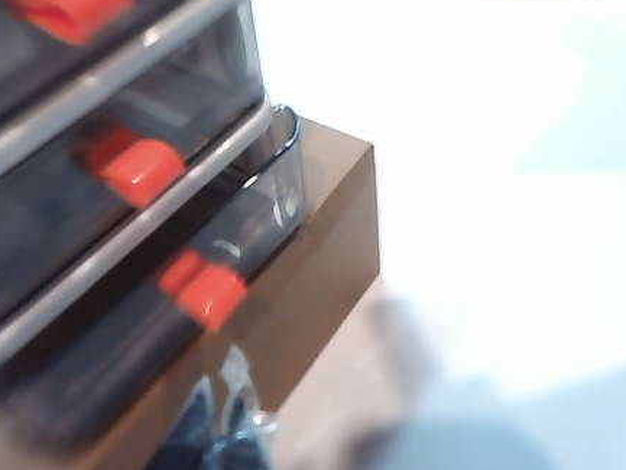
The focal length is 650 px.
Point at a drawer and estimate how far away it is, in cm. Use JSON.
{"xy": [70, 383], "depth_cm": 19.1}
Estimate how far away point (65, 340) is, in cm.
18.7
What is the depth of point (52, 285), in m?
0.175
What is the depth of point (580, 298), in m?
0.316
